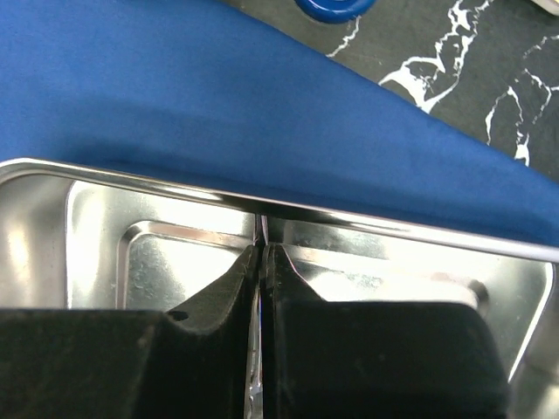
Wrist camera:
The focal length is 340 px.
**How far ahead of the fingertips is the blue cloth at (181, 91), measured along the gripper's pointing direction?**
Looks like 40 millimetres.

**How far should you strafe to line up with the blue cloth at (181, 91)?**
Roughly 30 millimetres left.

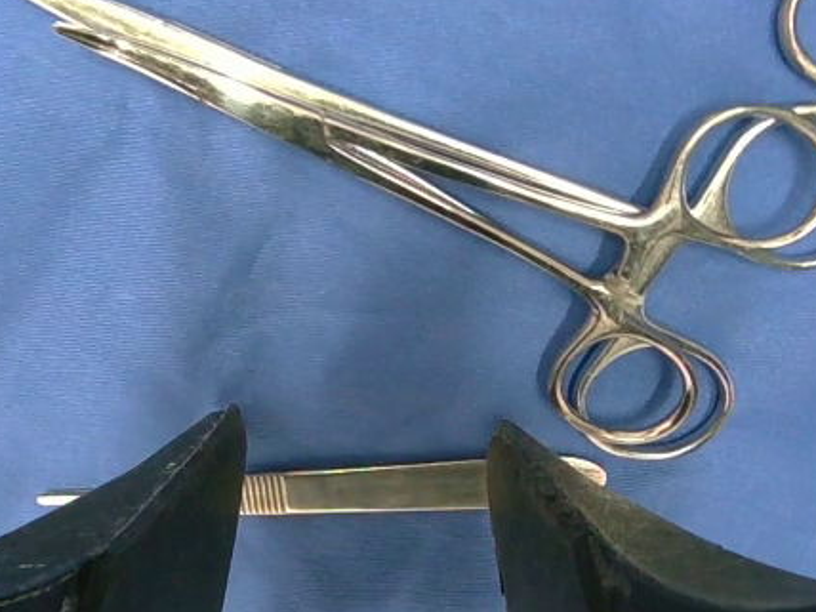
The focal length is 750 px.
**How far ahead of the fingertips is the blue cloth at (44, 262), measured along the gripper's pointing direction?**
Looks like 17 millimetres.

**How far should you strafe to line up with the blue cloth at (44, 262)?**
Roughly 58 millimetres left.

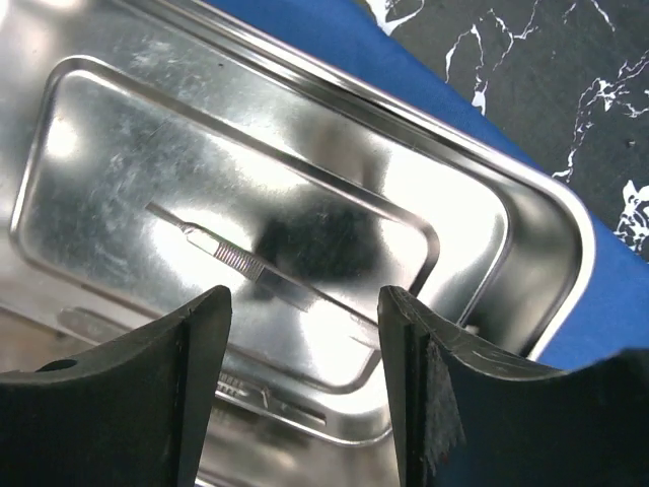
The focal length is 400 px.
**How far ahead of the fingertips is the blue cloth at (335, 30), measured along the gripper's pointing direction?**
Looks like 73 millimetres.

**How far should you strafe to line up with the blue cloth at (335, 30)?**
Roughly 13 millimetres right.

